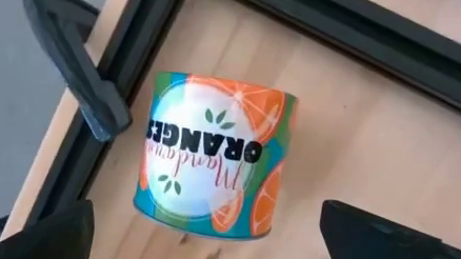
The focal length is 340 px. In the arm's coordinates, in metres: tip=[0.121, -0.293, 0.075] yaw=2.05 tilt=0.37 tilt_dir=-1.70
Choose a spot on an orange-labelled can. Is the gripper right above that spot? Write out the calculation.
Orange-labelled can: at (214, 159)
Spot straight below the gripper: (226, 193)
Offset right in the picture ≈ -0.004 m
Offset up in the picture ≈ 0.013 m
Picture right, in the arm's axes = (cos(yaw), sin(yaw)) = (cos(2.05), sin(2.05)) = (-0.461, 0.887)
Picture up, in the arm's axes = (-sin(yaw), cos(yaw)) = (-0.887, -0.461)
Move = offset right × picture right + offset up × picture up = -0.004 × (-0.461, 0.887) + 0.013 × (-0.887, -0.461) = (-0.010, -0.010) m
New position = tip + move = (0.121, -0.293) + (-0.010, -0.010) = (0.111, -0.303) m
Length of the move = √((-0.010)² + (-0.010)²) = 0.014 m
Lined up (within 0.02 m)? 0.014 < 0.02, so yes
